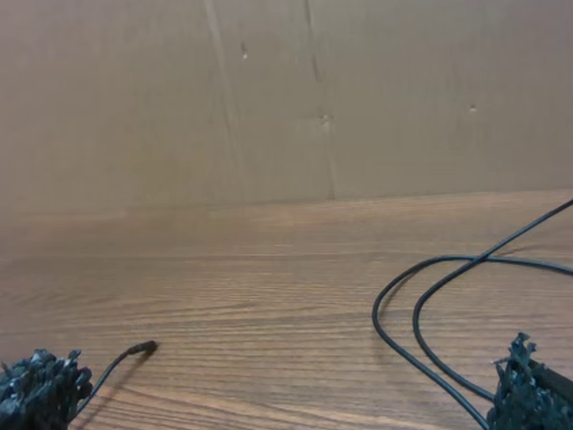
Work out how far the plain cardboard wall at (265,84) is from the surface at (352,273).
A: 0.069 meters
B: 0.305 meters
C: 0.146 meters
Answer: B
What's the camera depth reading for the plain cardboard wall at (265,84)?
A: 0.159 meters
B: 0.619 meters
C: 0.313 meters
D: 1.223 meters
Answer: B
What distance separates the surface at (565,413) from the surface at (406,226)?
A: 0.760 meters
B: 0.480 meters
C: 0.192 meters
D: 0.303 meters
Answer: B
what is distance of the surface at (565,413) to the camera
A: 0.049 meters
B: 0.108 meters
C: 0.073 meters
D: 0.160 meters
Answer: C
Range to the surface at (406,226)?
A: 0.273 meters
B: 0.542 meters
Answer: B
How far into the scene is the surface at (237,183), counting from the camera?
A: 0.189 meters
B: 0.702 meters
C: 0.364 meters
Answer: B
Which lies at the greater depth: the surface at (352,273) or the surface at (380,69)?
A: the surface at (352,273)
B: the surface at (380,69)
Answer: B
